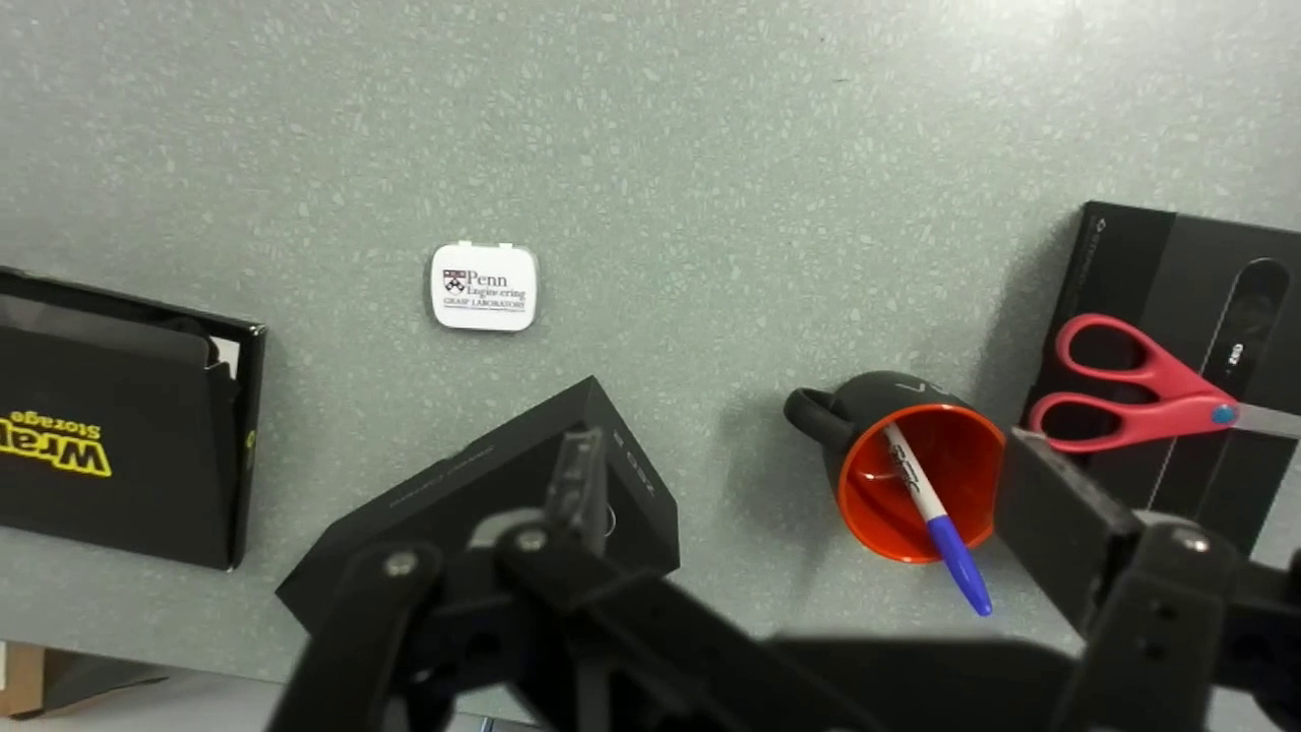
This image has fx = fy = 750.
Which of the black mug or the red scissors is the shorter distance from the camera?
Looks like the red scissors.
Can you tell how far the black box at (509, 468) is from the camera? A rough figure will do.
Roughly 391 millimetres from the viewpoint.
